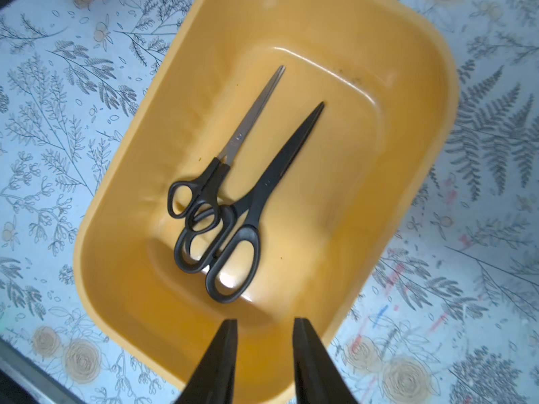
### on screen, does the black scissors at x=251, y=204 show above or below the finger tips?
above

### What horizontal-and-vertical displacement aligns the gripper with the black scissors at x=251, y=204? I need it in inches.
0.5 left, 0.1 up

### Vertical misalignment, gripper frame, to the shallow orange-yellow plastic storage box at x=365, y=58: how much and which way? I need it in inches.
4.0 up

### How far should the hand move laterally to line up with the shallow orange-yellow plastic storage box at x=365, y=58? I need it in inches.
2.9 right

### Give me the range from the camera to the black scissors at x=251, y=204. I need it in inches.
7.4

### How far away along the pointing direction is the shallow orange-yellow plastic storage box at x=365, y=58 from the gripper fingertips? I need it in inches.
5.3

